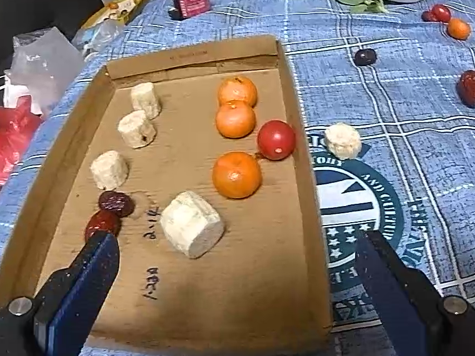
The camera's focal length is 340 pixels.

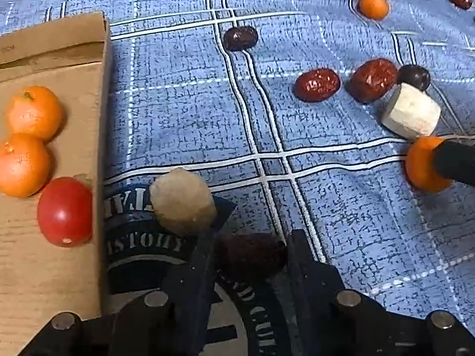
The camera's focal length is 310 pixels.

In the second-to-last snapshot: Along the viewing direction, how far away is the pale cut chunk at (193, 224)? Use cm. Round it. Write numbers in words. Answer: Twenty centimetres.
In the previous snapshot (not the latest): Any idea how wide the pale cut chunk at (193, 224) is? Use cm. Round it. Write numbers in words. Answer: Four centimetres.
